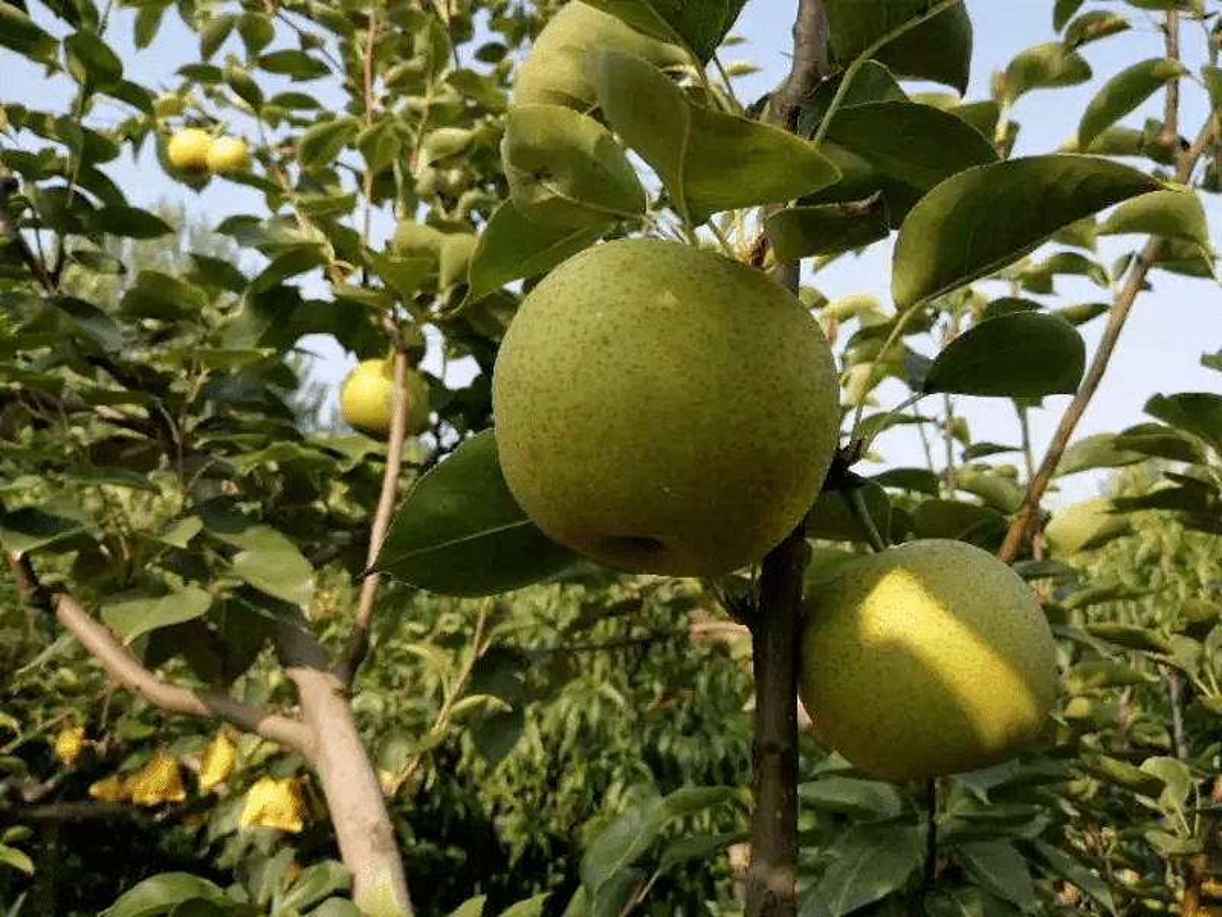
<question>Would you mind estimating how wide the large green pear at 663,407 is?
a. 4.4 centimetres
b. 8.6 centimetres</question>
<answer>b</answer>
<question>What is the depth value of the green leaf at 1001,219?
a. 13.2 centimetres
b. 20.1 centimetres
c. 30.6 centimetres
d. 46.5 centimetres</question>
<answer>d</answer>
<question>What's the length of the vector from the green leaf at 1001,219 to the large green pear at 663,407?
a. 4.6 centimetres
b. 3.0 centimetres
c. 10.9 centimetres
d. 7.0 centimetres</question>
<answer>c</answer>
